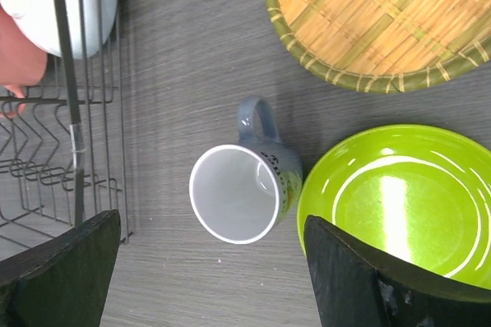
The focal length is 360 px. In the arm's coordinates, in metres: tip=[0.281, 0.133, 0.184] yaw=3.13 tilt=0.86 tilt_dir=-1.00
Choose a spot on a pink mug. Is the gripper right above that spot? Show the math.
Pink mug: at (7, 65)
Where the gripper would land: (291, 183)
Gap right in the image ≈ -0.307 m
Gap up in the image ≈ 0.091 m
Image right, in the arm's axes = (cos(yaw), sin(yaw)) = (cos(3.13), sin(3.13)) = (-1.000, 0.012)
Image up, in the arm's axes = (-sin(yaw), cos(yaw)) = (-0.012, -1.000)
Move = gap right · image right + gap up · image up = -0.307 · (-1.000, 0.012) + 0.091 · (-0.012, -1.000) = (0.306, -0.095) m
Goal = tip + move = (0.281, 0.133) + (0.306, -0.095) = (0.587, 0.038) m
Length of the move = √(0.306² + (-0.095)²) = 0.320 m
Lined up (within 0.02 m)? 0.320 ≥ 0.02, so no
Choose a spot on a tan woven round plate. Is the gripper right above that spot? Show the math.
Tan woven round plate: at (385, 37)
Where the gripper would land: (291, 183)
Gap right in the image ≈ 0.039 m
Gap up in the image ≈ 0.095 m
Image right, in the arm's axes = (cos(yaw), sin(yaw)) = (cos(3.13), sin(3.13)) = (-1.000, 0.012)
Image up, in the arm's axes = (-sin(yaw), cos(yaw)) = (-0.012, -1.000)
Move = gap right · image right + gap up · image up = 0.039 · (-1.000, 0.012) + 0.095 · (-0.012, -1.000) = (-0.040, -0.095) m
Goal = tip + move = (0.281, 0.133) + (-0.040, -0.095) = (0.241, 0.038) m
Length of the move = √((-0.040)² + (-0.095)²) = 0.103 m
Lined up (within 0.02 m)? 0.103 ≥ 0.02, so no
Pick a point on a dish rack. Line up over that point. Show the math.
Dish rack: at (39, 162)
Where the gripper would land: (291, 183)
Gap right in the image ≈ -0.395 m
Gap up in the image ≈ -0.026 m, ignoring height (the point only appears above the landing spot because of the viewpoint)
Image right, in the arm's axes = (cos(yaw), sin(yaw)) = (cos(3.13), sin(3.13)) = (-1.000, 0.012)
Image up, in the arm's axes = (-sin(yaw), cos(yaw)) = (-0.012, -1.000)
Move = gap right · image right + gap up · image up = -0.395 · (-1.000, 0.012) + (-0.026) · (-0.012, -1.000) = (0.395, 0.021) m
Goal = tip + move = (0.281, 0.133) + (0.395, 0.021) = (0.676, 0.154) m
Length of the move = √(0.395² + 0.021²) = 0.396 m
Already lined up (within 0.02 m)? 0.396 ≥ 0.02, so no
